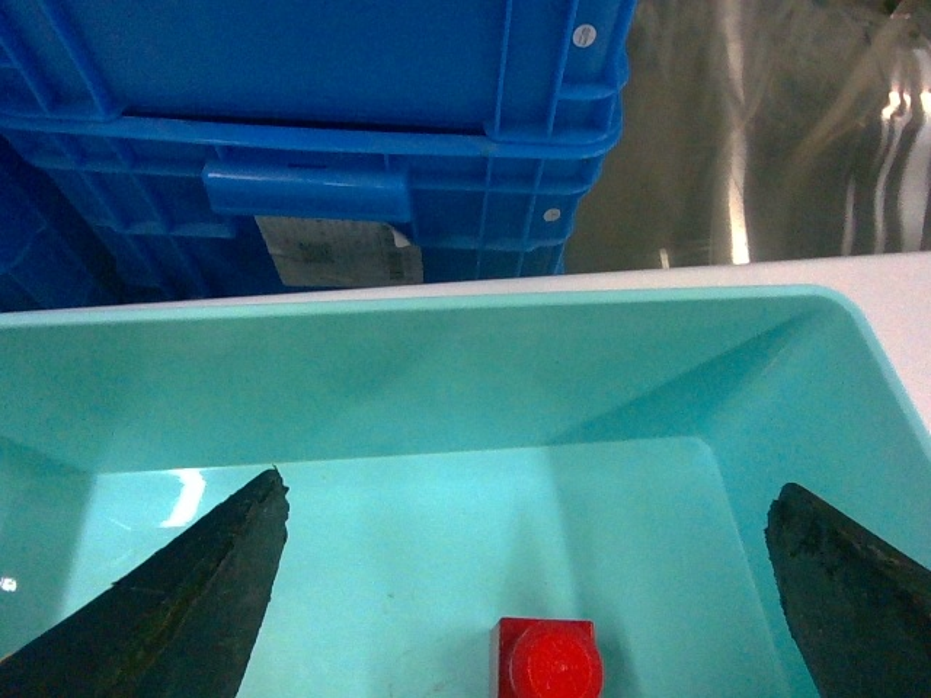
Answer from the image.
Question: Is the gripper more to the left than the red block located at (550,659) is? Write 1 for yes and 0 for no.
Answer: 1

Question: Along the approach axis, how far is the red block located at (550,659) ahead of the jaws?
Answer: around 21 mm

